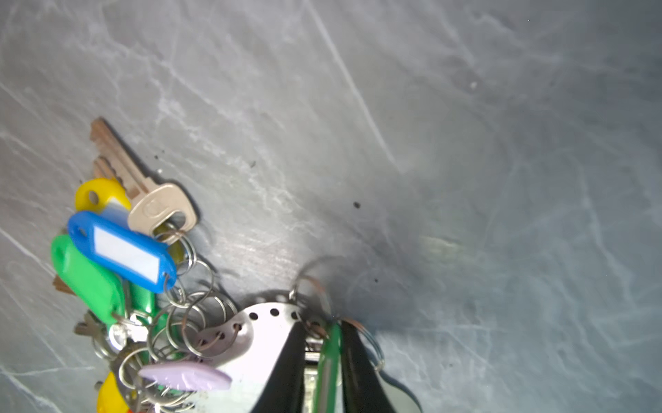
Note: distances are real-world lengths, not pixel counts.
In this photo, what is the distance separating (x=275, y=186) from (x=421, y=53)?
2.47 inches

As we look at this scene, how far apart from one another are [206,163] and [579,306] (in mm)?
145

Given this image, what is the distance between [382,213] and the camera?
8.6 cm

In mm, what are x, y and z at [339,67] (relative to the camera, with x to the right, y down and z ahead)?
(3, -42, 73)

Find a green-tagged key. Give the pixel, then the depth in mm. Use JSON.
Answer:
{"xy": [331, 357], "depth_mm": 90}

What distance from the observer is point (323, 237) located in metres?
0.091

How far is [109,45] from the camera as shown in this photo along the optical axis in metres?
0.079

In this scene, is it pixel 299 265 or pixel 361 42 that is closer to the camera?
pixel 361 42

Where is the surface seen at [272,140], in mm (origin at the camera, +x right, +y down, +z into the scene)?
(-21, -22, 82)

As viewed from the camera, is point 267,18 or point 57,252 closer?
point 267,18

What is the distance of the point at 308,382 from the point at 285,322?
1.07 inches

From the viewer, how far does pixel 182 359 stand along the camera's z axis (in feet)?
0.352

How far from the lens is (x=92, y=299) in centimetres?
9.9

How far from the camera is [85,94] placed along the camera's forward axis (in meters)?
0.085

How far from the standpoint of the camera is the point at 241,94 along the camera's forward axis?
7.9cm

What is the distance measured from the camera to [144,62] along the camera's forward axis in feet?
0.260

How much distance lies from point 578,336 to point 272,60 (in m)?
0.144

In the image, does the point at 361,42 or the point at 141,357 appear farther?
the point at 141,357
